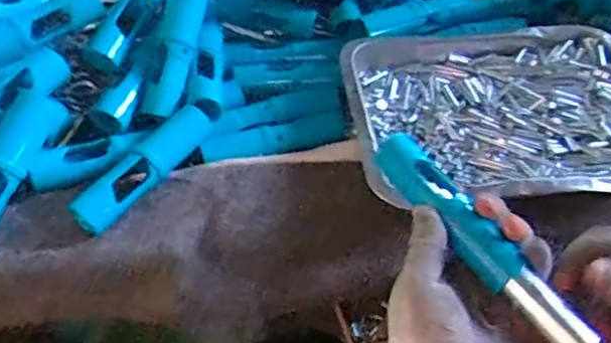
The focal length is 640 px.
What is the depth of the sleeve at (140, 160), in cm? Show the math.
Opposite edges: (79, 224), (217, 103)
Real size ≈ 13.7 cm
Apparent size = √((217 − 79)² + (224 − 103)²) = 184 px
Distance from the camera = focal length × real size ÷ apparent size = 640 × 13.7 ÷ 184 = 47.7 cm
